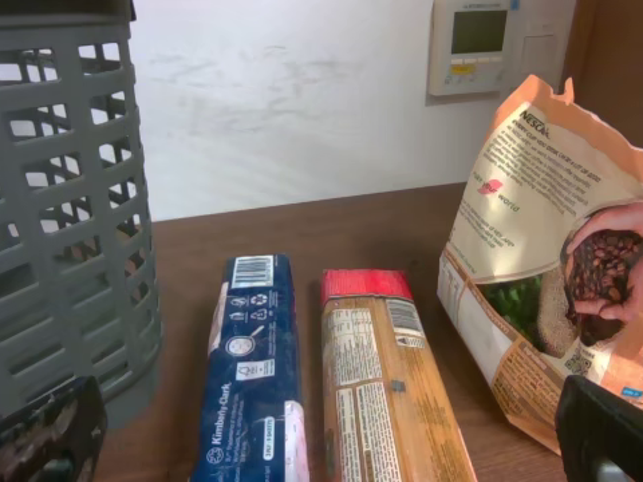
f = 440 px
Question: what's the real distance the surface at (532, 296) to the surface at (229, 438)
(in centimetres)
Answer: 20.1 cm

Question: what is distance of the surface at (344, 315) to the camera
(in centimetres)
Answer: 35.2 cm

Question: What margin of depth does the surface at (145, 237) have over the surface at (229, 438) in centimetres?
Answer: 5.8 cm

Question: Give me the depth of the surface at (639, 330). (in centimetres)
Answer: 22.3 cm

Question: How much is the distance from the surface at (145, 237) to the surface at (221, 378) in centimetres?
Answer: 9.8 cm

